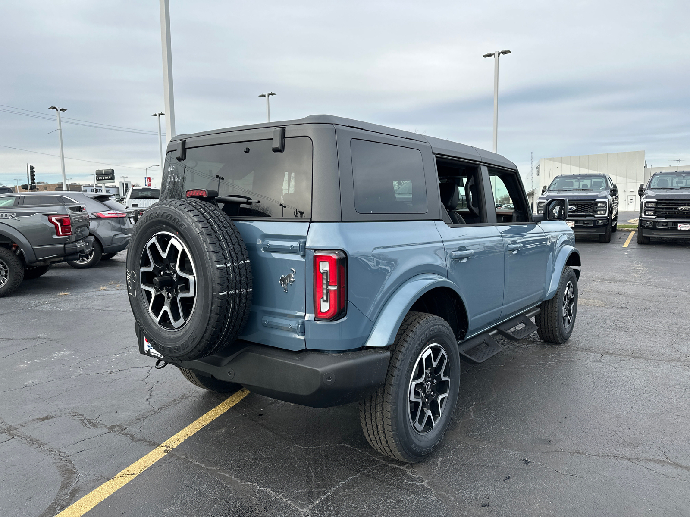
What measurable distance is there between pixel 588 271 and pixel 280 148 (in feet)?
31.5

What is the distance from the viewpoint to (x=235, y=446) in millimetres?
3283

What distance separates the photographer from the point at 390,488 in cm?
281

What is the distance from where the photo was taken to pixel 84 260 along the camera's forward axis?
11688 mm

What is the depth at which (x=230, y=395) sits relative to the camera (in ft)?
13.5

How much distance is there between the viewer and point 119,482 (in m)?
2.87

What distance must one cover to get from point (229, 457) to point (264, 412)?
669 mm

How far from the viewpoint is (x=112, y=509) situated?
2633 millimetres

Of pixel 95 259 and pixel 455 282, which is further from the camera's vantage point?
pixel 95 259

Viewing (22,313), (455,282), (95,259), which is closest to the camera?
(455,282)

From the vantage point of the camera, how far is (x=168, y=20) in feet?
38.4

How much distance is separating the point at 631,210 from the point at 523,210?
4697cm

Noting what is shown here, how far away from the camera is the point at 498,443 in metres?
3.31

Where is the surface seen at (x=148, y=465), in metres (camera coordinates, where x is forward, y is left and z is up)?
(3.05, 1.20, -1.27)

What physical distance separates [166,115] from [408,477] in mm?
11335

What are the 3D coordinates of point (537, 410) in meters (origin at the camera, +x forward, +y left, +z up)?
(3.82, -1.48, -1.16)

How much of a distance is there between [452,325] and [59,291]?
8.00m

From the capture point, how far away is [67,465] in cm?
309

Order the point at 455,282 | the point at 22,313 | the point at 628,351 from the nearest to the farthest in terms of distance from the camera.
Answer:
the point at 455,282 < the point at 628,351 < the point at 22,313

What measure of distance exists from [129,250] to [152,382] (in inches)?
75.9

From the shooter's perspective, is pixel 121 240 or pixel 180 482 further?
pixel 121 240

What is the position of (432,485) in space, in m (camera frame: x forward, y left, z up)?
(2.84, -0.50, -1.29)
